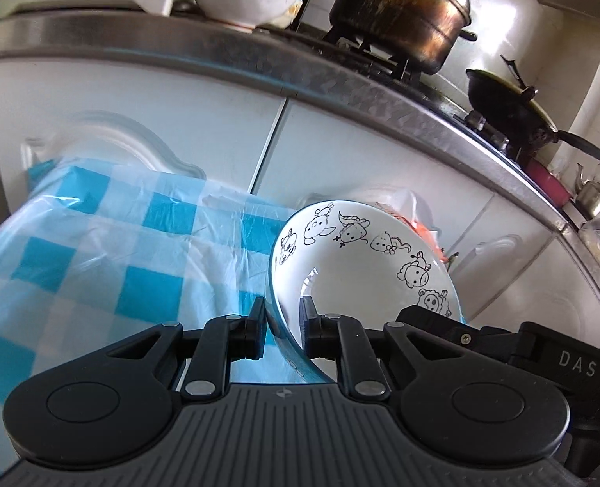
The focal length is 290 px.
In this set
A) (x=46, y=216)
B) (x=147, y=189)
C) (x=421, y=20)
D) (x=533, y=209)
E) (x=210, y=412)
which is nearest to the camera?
(x=210, y=412)

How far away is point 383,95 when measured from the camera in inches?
10.06

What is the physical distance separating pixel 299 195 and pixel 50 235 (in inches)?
11.28

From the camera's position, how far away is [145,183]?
0.28 meters

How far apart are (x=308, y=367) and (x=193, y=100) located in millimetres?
261

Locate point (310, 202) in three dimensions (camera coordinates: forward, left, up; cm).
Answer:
(37.1, -1.3, 5.3)

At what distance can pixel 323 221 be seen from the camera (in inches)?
6.75

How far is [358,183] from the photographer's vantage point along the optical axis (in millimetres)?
360

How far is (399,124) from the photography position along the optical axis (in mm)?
283

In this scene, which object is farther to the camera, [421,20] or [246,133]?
[421,20]

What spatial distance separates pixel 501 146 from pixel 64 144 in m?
0.71

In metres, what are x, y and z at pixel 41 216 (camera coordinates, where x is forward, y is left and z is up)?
(0.191, 0.244, 0.022)

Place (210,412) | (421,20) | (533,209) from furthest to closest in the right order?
(533,209), (421,20), (210,412)

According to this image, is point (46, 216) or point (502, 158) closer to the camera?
point (46, 216)

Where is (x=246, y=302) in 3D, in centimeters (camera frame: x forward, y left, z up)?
(25.2, 4.7, -5.3)

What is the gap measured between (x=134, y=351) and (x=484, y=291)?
2.783 feet

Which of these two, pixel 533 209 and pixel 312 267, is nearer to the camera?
pixel 312 267

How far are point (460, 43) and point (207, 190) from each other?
907 millimetres

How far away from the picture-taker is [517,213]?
0.47 m

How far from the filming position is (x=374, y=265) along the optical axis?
0.19 metres

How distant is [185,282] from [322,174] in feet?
0.66

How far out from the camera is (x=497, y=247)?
21.24 inches

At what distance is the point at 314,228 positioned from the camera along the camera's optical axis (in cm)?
16.9
